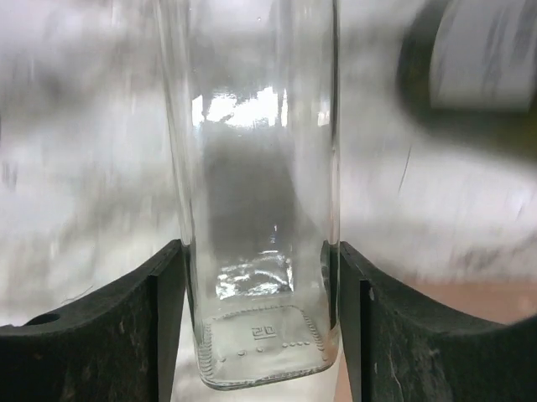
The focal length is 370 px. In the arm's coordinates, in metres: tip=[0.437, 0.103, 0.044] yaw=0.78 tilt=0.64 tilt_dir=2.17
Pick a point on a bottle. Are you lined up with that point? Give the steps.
Bottle: at (513, 74)
Spot straight below the gripper: (261, 238)
Error right in the image ≈ 0.060 m
Error up in the image ≈ 0.063 m
Image right, in the arm's axes = (cos(yaw), sin(yaw)) = (cos(0.78), sin(0.78)) = (0.711, 0.703)
Image up, in the arm's axes = (-sin(yaw), cos(yaw)) = (-0.703, 0.711)
Move = error right · image right + error up · image up = 0.060 · (0.711, 0.703) + 0.063 · (-0.703, 0.711) = (-0.002, 0.087) m
Target = tip + move = (0.437, 0.103) + (-0.002, 0.087) = (0.435, 0.190) m
Length of the move = √((-0.002)² + 0.087²) = 0.087 m
Lined up (within 0.02 m)? 0.087 ≥ 0.02, so no
